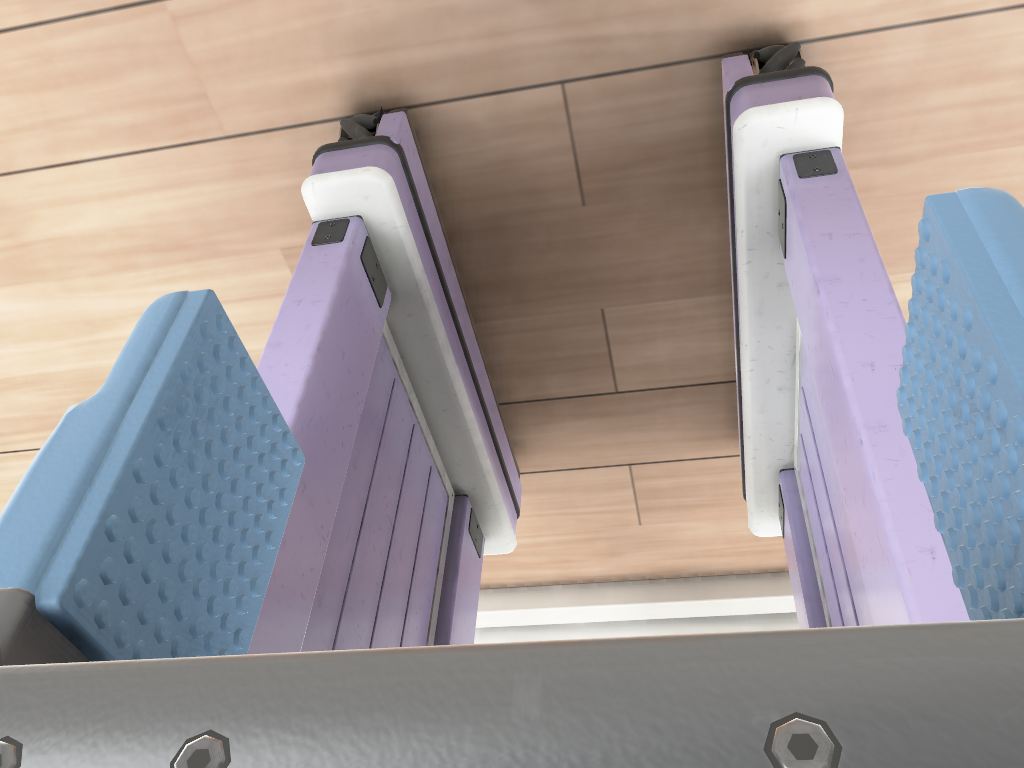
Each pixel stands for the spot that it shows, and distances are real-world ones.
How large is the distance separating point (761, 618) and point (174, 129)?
55.21 inches

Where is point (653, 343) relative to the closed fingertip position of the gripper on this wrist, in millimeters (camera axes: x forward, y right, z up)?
(1235, 209, 57)

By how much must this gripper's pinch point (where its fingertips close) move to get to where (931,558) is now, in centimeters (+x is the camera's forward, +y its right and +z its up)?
(42.3, 25.3, -11.4)

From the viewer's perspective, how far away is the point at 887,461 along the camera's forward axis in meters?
0.613

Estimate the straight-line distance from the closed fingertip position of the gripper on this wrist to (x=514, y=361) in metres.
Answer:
1.281

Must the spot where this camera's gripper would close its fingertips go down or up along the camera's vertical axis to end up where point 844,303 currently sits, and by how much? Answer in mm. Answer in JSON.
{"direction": "up", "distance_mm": 61}

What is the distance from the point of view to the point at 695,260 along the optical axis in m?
1.252

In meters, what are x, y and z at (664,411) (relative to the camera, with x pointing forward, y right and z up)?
(1.469, 0.251, -0.045)

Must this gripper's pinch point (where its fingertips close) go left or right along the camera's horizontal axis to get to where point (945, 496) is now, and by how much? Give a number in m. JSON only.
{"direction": "right", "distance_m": 0.047}

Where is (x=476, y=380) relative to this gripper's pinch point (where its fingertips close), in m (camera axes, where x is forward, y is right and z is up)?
(1.132, -0.058, 0.000)

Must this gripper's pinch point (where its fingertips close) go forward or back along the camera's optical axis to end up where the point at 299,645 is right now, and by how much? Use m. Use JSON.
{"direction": "forward", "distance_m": 0.606}

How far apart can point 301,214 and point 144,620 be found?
119.4 cm

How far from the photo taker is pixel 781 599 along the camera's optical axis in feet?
5.669

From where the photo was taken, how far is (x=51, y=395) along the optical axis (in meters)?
1.541

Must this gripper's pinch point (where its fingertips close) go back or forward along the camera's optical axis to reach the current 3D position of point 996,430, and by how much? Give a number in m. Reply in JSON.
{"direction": "back", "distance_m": 0.039}

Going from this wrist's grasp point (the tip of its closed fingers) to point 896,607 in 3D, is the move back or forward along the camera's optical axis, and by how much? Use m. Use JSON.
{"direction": "forward", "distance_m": 0.436}

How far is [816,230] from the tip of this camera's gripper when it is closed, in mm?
740

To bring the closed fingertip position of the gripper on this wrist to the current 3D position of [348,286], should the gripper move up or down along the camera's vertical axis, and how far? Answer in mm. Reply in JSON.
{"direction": "up", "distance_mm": 96}

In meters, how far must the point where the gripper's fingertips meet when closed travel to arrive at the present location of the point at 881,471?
0.540
